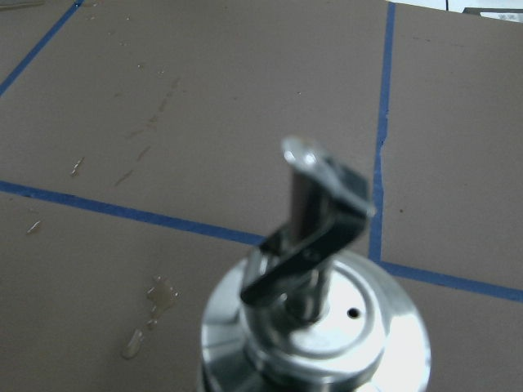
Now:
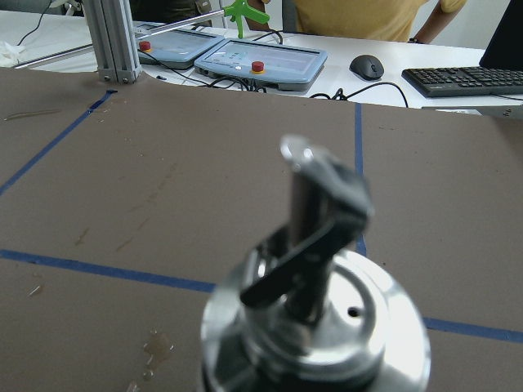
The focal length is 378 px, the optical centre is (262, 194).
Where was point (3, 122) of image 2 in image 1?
out of view
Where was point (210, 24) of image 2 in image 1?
out of view
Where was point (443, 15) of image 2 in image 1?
out of view
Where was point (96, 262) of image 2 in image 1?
[95, 198]
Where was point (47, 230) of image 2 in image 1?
[40, 158]
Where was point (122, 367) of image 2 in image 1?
[126, 314]
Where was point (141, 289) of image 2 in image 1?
[143, 230]
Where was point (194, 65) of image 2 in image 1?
out of view
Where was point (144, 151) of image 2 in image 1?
[141, 61]
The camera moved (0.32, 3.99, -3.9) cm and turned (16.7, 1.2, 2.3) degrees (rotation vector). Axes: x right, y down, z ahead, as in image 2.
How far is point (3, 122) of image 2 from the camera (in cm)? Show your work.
Match in image 1: out of view, so can't triangulate
Depth by eye ≈ 53.7 cm
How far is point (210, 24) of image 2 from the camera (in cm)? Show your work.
Match in image 1: out of view, so can't triangulate
Depth by eye ≈ 123.8 cm
